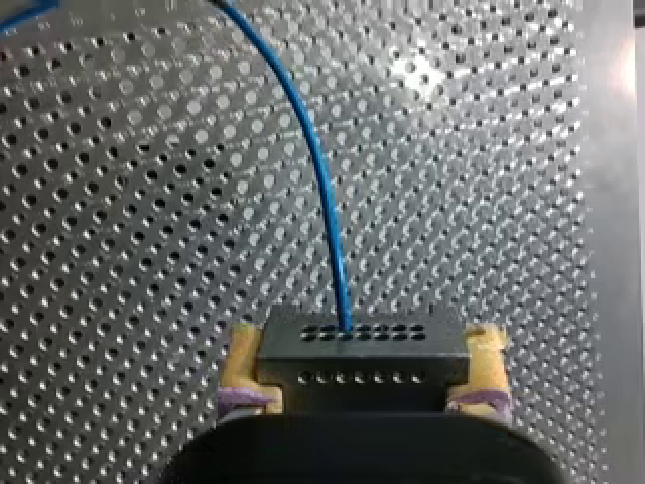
please estimate depth for the connector at (361, 339)
A) 23.7 cm
B) 16.7 cm
C) 33.5 cm
D) 11.8 cm
D) 11.8 cm
please estimate depth for the surface at (571, 99)
A) 82.0 cm
B) 48.4 cm
B) 48.4 cm
please estimate depth for the surface at (230, 119)
A) 43.8 cm
B) 7.4 cm
C) 13.4 cm
D) 24.2 cm
A) 43.8 cm
please estimate depth for the surface at (156, 73)
A) 20.4 cm
B) 87.4 cm
C) 42.2 cm
C) 42.2 cm
